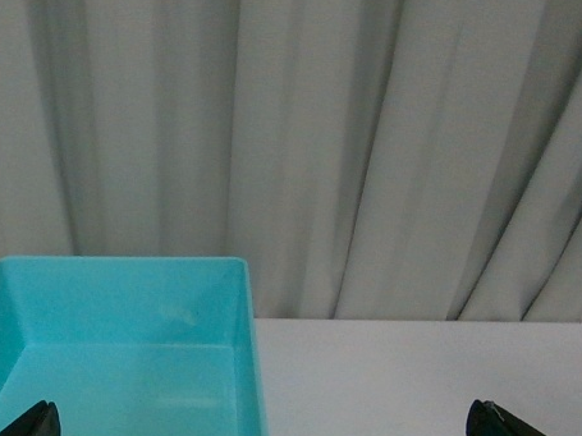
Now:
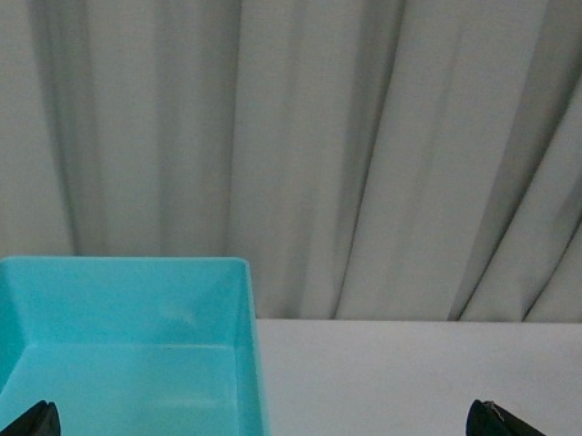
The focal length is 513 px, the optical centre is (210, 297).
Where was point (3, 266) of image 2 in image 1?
[1, 266]
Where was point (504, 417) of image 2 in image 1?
on the gripper
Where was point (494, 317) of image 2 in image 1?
[493, 317]
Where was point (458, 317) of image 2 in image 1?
[457, 317]
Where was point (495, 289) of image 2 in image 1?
[494, 288]
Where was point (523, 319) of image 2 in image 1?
[522, 318]
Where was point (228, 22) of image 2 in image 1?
[226, 22]
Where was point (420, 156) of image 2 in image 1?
[418, 156]
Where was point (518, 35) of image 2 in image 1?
[516, 34]
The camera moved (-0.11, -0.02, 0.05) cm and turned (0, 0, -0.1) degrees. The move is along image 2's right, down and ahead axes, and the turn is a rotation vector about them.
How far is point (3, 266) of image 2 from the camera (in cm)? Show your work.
Same point in image 1: (1, 266)
Lens distortion: small
With the camera's turn undone = (1, 266) rotated by (0, 0, 0.1) degrees = (1, 266)
Shift in x = 1 - 3 = -2 px, too small to triangulate
Depth ≈ 47.9 cm
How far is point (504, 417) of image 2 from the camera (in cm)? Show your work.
Same point in image 1: it moves with the camera, so can't triangulate
Depth ≈ 9.2 cm
